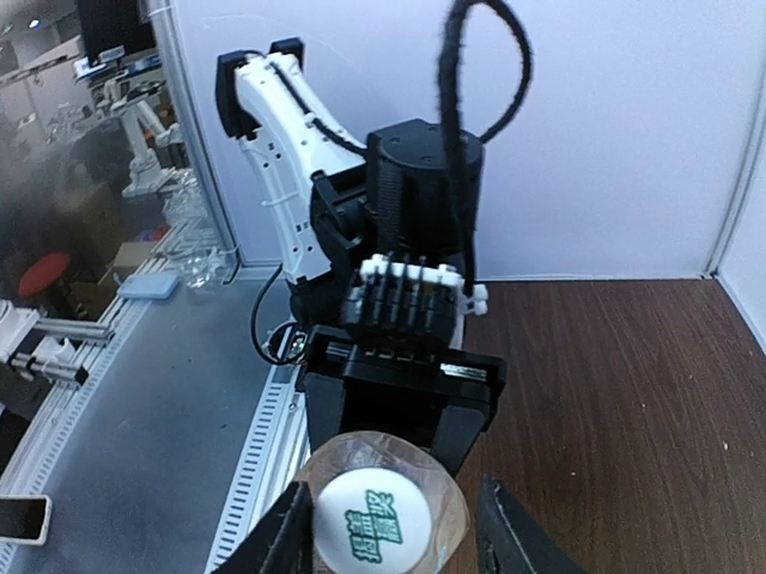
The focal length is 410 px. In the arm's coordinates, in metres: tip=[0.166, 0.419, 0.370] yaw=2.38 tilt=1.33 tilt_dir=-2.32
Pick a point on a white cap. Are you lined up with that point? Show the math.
White cap: pixel (371, 513)
Where the gripper would land, going straight down: (395, 502)
Offset right in the picture ≈ -0.004 m
Offset up in the picture ≈ -0.006 m
Picture right, in the arm's axes = (cos(yaw), sin(yaw)) = (cos(2.38), sin(2.38)) = (-0.724, 0.690)
Picture up, in the arm's axes = (-sin(yaw), cos(yaw)) = (-0.690, -0.724)
Move = offset right * picture right + offset up * picture up = -0.004 * (-0.724, 0.690) + (-0.006) * (-0.690, -0.724) = (0.007, 0.002) m
Goal = tip + move = (0.166, 0.419) + (0.007, 0.002) = (0.173, 0.421) m
Distance to move = sqrt(0.007^2 + 0.002^2) = 0.007 m
Lined up (within 0.02 m)? 0.007 < 0.02, so yes
